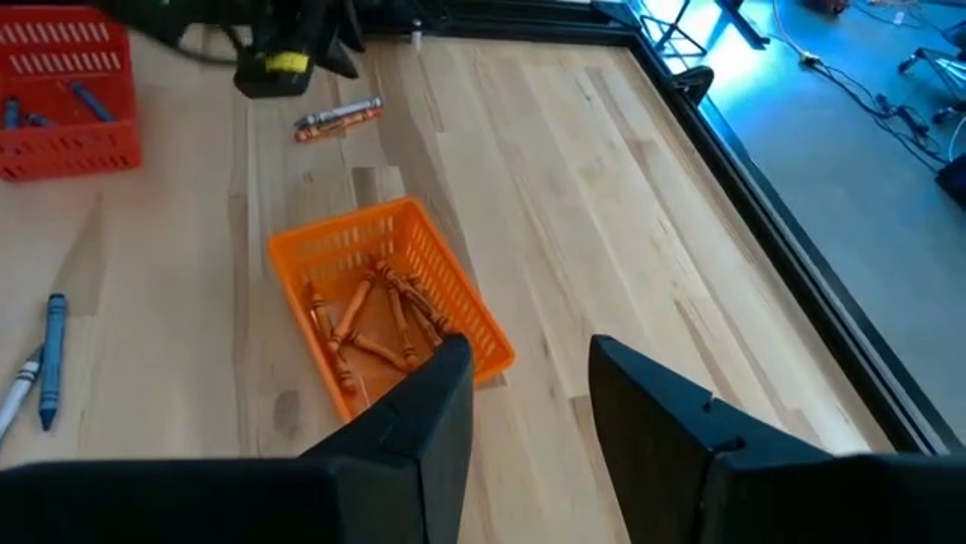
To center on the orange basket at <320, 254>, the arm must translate left.
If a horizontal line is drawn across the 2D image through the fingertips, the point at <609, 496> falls below it.
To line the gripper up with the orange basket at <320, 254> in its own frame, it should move 13.7 cm left and 5.8 cm down.
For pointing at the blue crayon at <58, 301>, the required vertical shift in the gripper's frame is down.
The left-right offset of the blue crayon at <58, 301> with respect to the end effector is 30.0 cm left.
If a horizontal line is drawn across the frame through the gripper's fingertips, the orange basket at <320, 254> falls above it.
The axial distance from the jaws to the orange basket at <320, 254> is 24.4 cm.
